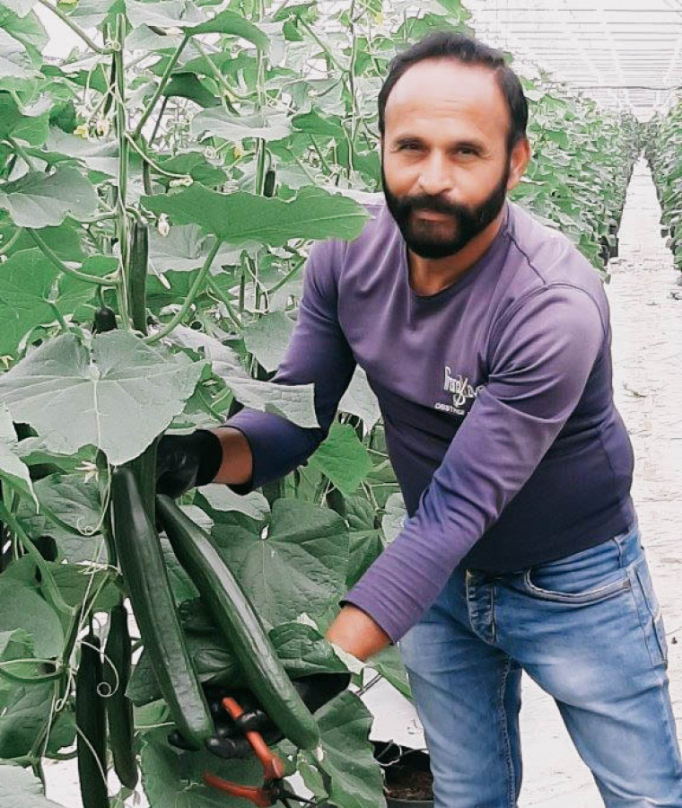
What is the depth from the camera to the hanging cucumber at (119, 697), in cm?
129.4
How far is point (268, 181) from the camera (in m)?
1.807
